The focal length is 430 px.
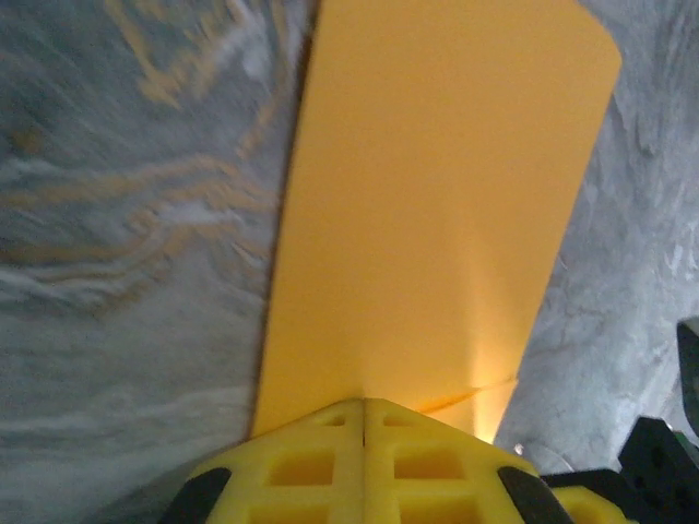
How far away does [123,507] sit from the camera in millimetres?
62

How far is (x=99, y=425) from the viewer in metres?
0.056

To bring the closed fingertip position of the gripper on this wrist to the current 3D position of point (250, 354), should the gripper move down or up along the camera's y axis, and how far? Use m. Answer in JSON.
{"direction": "up", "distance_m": 0.020}

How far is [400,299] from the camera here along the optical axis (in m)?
0.091

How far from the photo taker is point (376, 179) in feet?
0.253

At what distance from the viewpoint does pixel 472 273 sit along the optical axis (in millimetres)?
108

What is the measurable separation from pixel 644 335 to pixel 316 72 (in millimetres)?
317

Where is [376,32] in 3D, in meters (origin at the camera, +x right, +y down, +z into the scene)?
(0.003, -0.037, 0.068)

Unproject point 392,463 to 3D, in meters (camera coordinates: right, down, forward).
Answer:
(0.006, 0.031, 0.065)

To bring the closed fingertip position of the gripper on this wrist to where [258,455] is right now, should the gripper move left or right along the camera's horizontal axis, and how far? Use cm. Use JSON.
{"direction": "left", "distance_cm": 1.7}

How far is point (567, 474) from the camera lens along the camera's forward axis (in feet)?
0.473

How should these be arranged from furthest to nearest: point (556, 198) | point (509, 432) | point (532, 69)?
point (509, 432) → point (556, 198) → point (532, 69)

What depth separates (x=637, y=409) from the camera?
0.365 meters

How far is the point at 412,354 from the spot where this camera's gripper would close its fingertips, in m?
0.019

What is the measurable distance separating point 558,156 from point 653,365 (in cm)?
31.8

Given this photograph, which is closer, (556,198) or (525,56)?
(525,56)

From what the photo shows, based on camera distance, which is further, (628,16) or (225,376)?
(628,16)

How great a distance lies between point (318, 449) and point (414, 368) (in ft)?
0.124

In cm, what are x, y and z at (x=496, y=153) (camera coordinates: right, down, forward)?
(3.3, -2.6, 10.1)

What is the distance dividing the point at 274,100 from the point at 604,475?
0.157 m

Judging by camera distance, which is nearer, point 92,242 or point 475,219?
point 92,242

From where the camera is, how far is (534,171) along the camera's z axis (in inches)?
4.55

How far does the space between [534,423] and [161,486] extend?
6.35 inches

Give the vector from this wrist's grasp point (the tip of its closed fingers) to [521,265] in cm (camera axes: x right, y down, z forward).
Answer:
(4.8, -3.4, 3.4)

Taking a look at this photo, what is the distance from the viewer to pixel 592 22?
116 mm

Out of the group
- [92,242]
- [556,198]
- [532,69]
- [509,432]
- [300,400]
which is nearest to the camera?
[92,242]

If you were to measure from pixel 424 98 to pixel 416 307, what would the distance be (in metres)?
0.044
